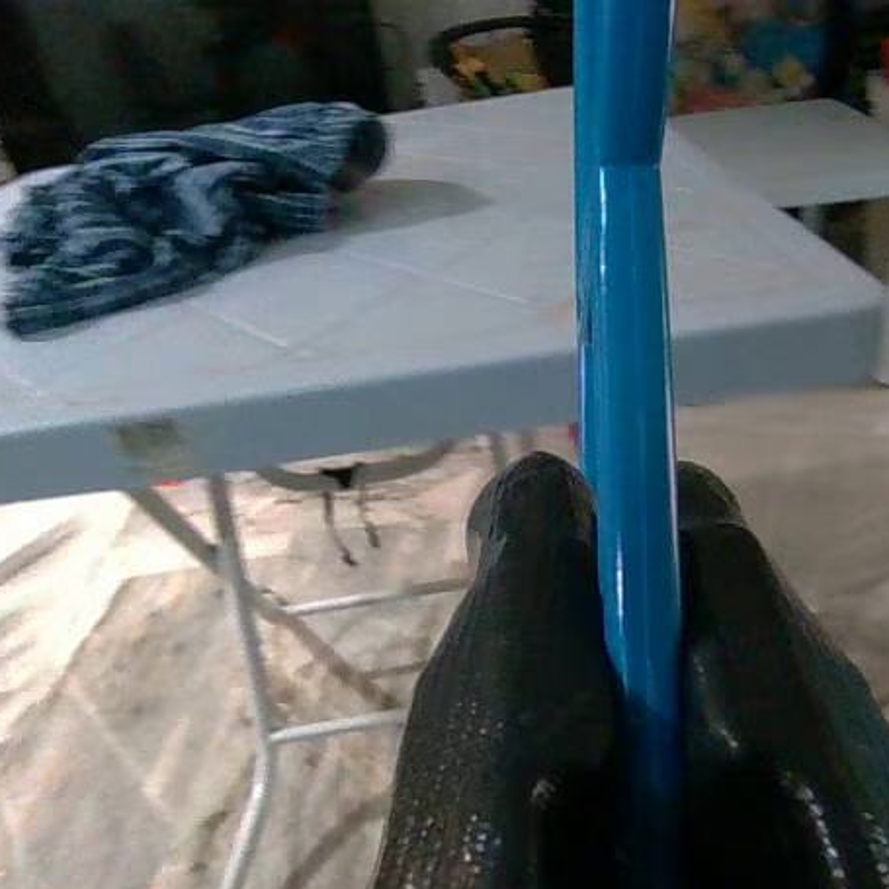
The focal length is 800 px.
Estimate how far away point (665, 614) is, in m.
0.065
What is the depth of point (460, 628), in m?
0.066
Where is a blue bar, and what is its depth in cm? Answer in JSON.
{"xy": [622, 34], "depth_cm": 7.6}
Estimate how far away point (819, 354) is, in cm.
40.2
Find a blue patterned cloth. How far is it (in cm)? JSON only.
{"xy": [157, 213], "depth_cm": 57.0}
